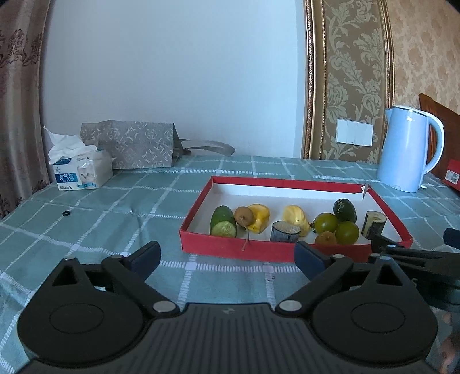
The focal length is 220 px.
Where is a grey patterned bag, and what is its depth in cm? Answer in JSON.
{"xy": [129, 147], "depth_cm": 52.8}
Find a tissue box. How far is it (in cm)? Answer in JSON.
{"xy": [82, 170], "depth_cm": 40.4}
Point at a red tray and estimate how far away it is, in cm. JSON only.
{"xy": [230, 248], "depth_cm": 24.1}
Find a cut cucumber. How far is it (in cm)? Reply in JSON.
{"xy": [223, 223], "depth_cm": 26.5}
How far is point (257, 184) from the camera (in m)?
0.407
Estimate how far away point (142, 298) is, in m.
0.062
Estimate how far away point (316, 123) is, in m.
0.696
